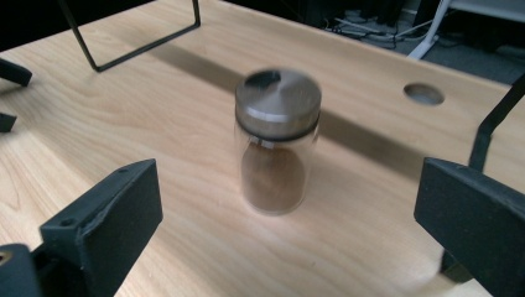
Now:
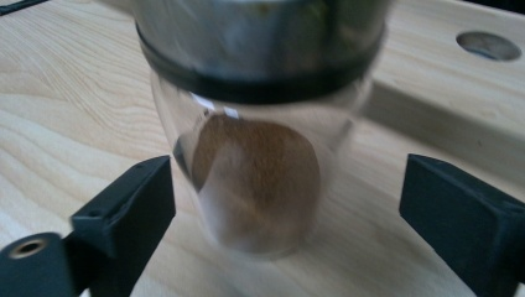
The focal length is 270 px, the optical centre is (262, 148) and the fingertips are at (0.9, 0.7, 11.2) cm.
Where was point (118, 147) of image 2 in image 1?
[191, 158]
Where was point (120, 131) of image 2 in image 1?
[191, 149]
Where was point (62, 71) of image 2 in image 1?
[148, 111]
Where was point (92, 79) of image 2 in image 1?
[167, 117]
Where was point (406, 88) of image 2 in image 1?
[364, 123]
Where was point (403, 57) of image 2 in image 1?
[365, 102]
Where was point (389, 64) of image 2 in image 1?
[356, 107]
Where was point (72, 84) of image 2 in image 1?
[157, 120]
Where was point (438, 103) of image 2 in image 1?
[382, 133]
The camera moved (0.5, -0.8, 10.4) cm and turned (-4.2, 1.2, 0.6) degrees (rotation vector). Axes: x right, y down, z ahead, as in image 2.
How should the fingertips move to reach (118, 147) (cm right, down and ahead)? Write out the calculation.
Match in image 1: (191, 158)
Lens distortion: small
Without the rotation = (191, 158) rotated by (4.2, -1.2, -0.6) degrees = (185, 139)
Disparity in x = 185 - 118 = 67 px
Pixels from centre = 185 - 262 = -77 px
Depth = (focal length * move right - pixels from centre * move ahead) / disparity = (270 * 0.5 - (-77) * 10.4) / 67 = (135 - (-800.8)) / 67 = 935.8 / 67 = 14.0 cm
Right of the camera = (x - centre x) * depth / focal length = (118 - 262) * 14.0 / 270 = -7.5 cm
Down from the camera = (y - centre y) * depth / focal length = (147 - 148) * 14.0 / 270 = -0.1 cm
From the fingertips = (right, down, depth) - fingertips = (-7.5, -0.1, 14.0) - (0.9, 0.7, 11.2) = (-8.4, -0.8, 2.8) cm
Between the fingers? no
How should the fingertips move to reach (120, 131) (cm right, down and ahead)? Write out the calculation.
Match in image 1: (191, 149)
Lens distortion: small
Without the rotation = (191, 149) rotated by (4.2, -1.2, -0.6) degrees = (185, 130)
Disparity in x = 185 - 120 = 65 px
Pixels from centre = 185 - 262 = -77 px
Depth = (focal length * move right - pixels from centre * move ahead) / disparity = (270 * 0.5 - (-77) * 10.4) / 65 = (135 - (-800.8)) / 65 = 935.8 / 65 = 14.4 cm
Right of the camera = (x - centre x) * depth / focal length = (120 - 262) * 14.4 / 270 = -7.6 cm
Down from the camera = (y - centre y) * depth / focal length = (131 - 148) * 14.4 / 270 = -0.9 cm
From the fingertips = (right, down, depth) - fingertips = (-7.6, -0.9, 14.4) - (0.9, 0.7, 11.2) = (-8.5, -1.6, 3.2) cm
Between the fingers? no
